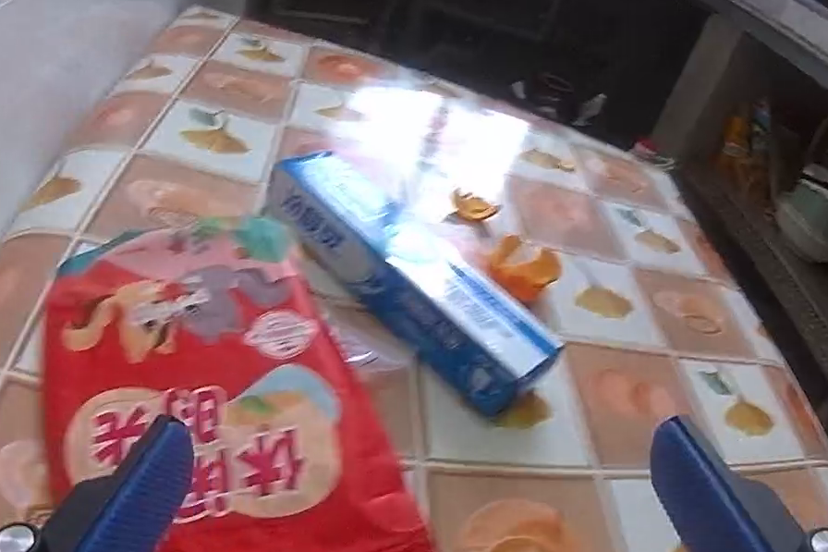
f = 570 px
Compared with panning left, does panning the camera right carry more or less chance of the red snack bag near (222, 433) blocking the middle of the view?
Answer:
less
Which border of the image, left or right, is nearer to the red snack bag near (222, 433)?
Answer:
left
